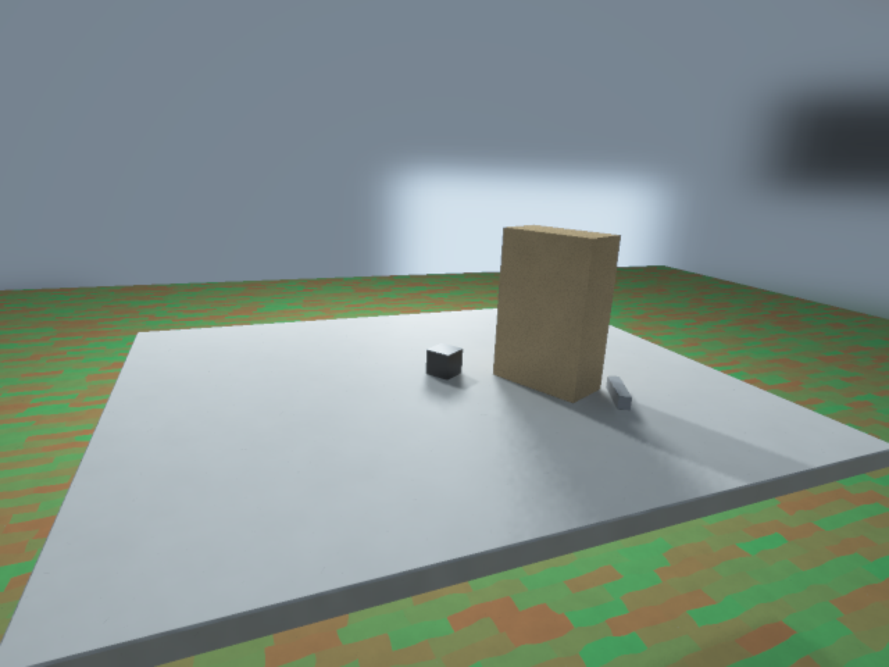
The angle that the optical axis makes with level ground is 17 degrees.
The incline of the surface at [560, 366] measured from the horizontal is 90 degrees.
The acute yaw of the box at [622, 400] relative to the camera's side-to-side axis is 85 degrees.
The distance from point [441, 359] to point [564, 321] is 21.4 cm.
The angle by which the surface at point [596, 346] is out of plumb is 0 degrees.
